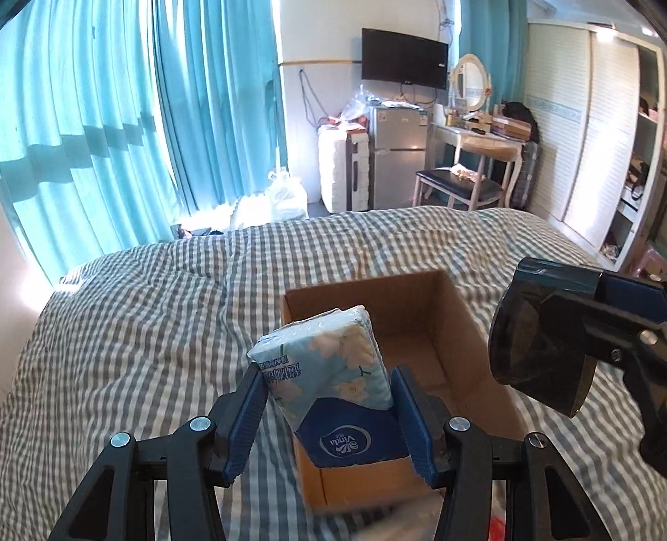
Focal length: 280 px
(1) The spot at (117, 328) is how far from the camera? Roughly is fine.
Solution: 13 in
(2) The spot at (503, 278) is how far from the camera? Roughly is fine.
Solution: 19 in
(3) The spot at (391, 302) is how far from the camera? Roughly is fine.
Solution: 13 in
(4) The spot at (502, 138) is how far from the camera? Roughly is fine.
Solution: 71 in
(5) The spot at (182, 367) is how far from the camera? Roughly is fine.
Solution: 13 in
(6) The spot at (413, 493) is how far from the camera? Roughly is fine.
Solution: 6 in
